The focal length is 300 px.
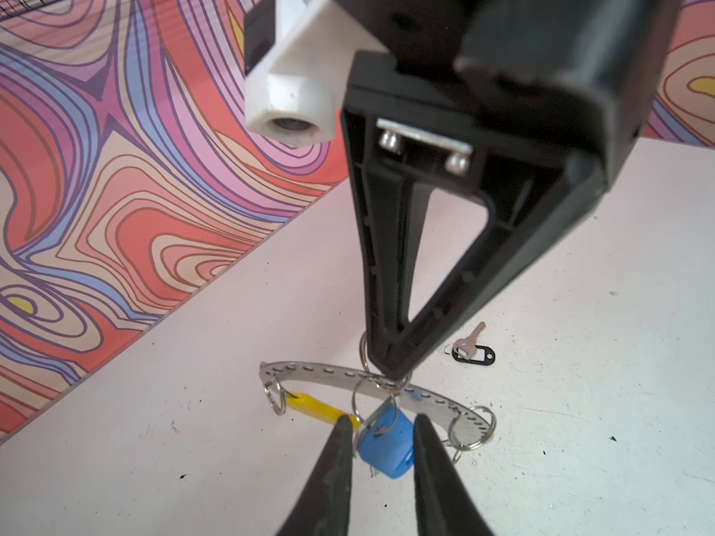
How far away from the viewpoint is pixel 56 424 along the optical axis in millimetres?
499

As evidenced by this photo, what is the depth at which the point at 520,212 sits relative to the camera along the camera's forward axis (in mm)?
61

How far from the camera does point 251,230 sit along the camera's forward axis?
643 mm

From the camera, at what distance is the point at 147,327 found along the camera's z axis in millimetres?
591

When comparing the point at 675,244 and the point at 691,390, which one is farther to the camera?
the point at 675,244

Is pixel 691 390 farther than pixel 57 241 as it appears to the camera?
No

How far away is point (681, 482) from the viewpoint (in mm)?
228

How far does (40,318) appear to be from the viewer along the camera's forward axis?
50.4cm

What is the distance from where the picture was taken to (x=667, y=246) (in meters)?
0.346

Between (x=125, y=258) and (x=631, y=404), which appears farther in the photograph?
(x=125, y=258)

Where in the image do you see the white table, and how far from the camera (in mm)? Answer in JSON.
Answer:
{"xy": [601, 441], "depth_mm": 261}

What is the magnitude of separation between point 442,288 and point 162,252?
0.606 meters

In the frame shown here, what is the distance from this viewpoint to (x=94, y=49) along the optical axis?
1.378ft

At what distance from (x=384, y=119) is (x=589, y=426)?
1.116ft

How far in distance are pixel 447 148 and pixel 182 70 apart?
0.561 metres

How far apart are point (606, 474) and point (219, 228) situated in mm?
646

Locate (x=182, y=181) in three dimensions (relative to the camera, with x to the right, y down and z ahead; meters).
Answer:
(-0.295, -0.139, 0.537)

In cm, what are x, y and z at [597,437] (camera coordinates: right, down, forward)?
(22.5, 14.8, 26.4)
